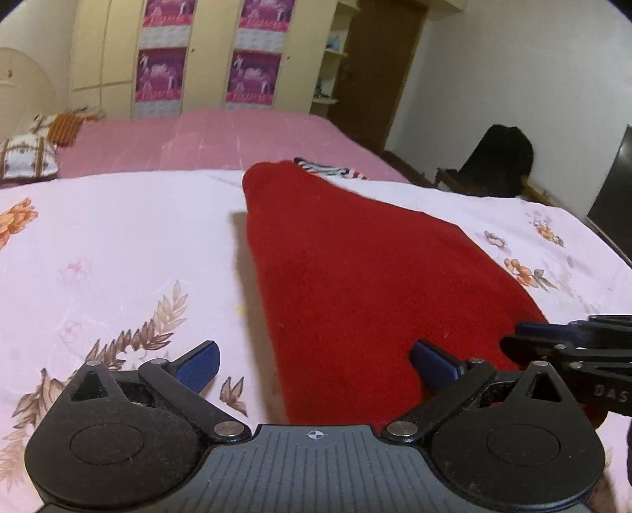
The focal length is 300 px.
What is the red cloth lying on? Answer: The red cloth is lying on a white sheet with a floral print.
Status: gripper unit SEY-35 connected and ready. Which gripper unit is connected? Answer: The connected gripper unit is SEY-35.
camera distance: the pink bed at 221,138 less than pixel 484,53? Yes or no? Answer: Yes
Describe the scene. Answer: A black gripper with blue pads reaches toward a red cloth on a white floral sheet in a bedroom. Behind it are a bed with a pink cover, cream cupboards with purple-pink pictures, and open shelves. A chair with something black over it stands by the pale wall on the right.
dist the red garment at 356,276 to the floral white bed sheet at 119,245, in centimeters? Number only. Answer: 18
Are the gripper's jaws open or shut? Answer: Open
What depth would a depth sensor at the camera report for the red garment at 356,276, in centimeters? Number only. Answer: 16
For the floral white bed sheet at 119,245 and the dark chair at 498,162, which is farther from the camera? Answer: dark chair
